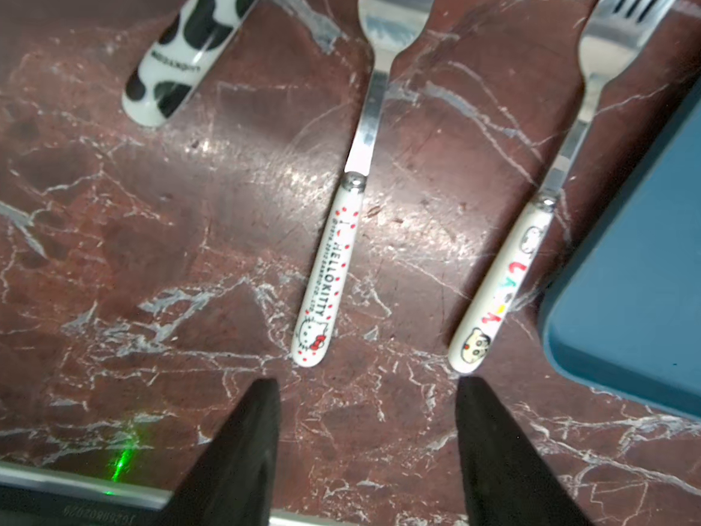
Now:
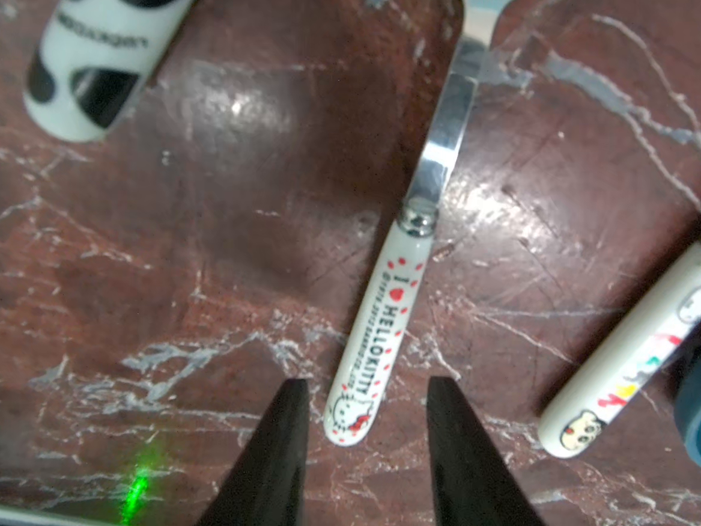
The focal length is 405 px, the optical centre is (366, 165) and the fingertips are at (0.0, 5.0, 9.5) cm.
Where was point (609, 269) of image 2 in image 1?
[481, 222]
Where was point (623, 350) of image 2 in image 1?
[494, 280]
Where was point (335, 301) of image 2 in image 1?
[301, 250]
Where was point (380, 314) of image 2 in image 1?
[331, 249]
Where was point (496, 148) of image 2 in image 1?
[401, 139]
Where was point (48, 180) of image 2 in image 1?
[111, 158]
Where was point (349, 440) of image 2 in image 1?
[310, 360]
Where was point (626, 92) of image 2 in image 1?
[473, 105]
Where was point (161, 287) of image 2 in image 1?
[178, 239]
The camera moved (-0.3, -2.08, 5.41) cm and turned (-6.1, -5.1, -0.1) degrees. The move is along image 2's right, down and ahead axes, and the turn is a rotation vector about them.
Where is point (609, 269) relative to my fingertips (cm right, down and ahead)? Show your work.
Same point in image 1: (481, 222)
Lens distortion: small
With the camera's turn undone = (481, 222) rotated by (6.1, 5.1, 0.1) degrees = (520, 180)
Shift in x = 520 − 609 = -89 px
Pixels from centre = 520 − 366 = 154 px
Depth = (focal length × move right − pixels from centre × move ahead) / shift = (405 × (-0.3) − 154 × 5.41) / (-89) = (-121.5 − 833.14) / (-89) = -954.64 / (-89) = 10.7 cm
Right of the camera = (x − centre x) × depth / focal length = (609 − 366) × 10.7 / 405 = 6.4 cm
Down from the camera = (y − centre y) × depth / focal length = (269 − 165) × 10.7 / 405 = 2.7 cm
Offset = (right, down, depth) − fingertips = (6.4, 2.7, 10.7) − (0.0, 5.0, 9.5) = (6.4, -2.3, 1.2) cm
Is that point where the fingertips would close? no
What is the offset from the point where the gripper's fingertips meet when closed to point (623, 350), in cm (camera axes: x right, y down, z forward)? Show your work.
Same point in image 1: (494, 280)
Lens distortion: small
With the camera's turn undone = (494, 280) rotated by (6.1, 5.1, 0.1) degrees = (531, 238)
Shift in y = 238 − 350 = -112 px
Pixels from centre = 238 − 165 = 73 px
Depth = (focal length × move down − pixels from centre × move ahead) / shift = (405 × (-2.08) − 73 × 5.41) / (-112) = (-842.4 − 394.93) / (-112) = -1237.33 / (-112) = 11.0 cm
Right of the camera ≈ 6.9 cm
Down from the camera ≈ 4.7 cm
Offset = (right, down, depth) − fingertips = (6.9, 4.7, 11.0) − (0.0, 5.0, 9.5) = (6.9, -0.3, 1.5) cm
Is that point where the fingertips would close? no
